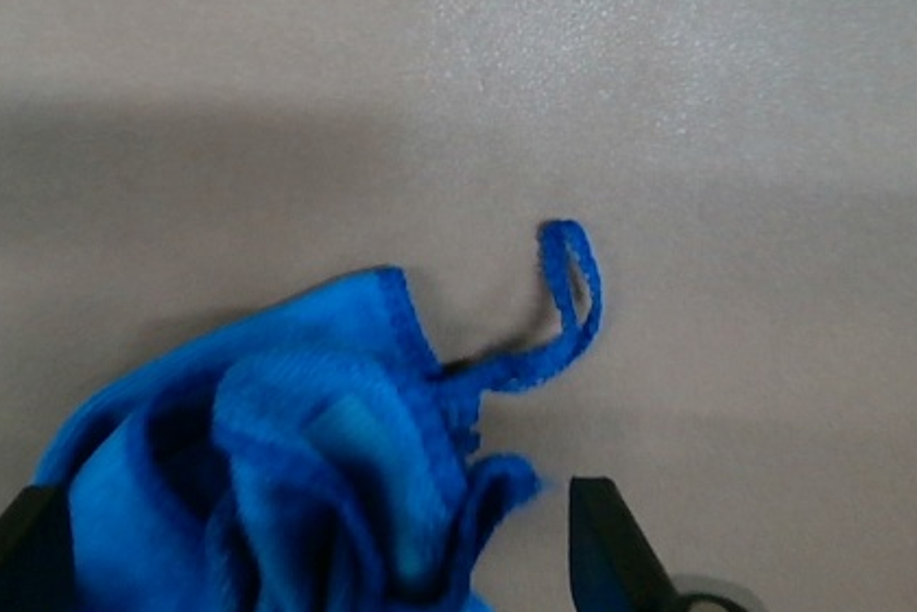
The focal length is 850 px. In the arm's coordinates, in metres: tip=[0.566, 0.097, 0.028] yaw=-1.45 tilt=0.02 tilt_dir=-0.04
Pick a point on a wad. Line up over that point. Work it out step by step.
Wad: at (287, 538)
Going straight down, the gripper lands at: (321, 497)
Error right in the image ≈ -0.005 m
Error up in the image ≈ 0.000 m
Image right, in the arm's axes = (cos(yaw), sin(yaw)) = (cos(-1.45), sin(-1.45)) = (0.121, -0.993)
Image up, in the arm's axes = (-sin(yaw), cos(yaw)) = (0.993, 0.121)
Move = error right × image right + error up × image up = -0.005 × (0.121, -0.993) + 0.000 × (0.993, 0.121) = (-0.001, 0.005) m
Goal = tip + move = (0.566, 0.097) + (-0.001, 0.005) = (0.565, 0.102) m
Length of the move = √((-0.001)² + 0.005²) = 0.005 m
Lined up before moving (within 0.02 m)? 0.005 < 0.02, so yes
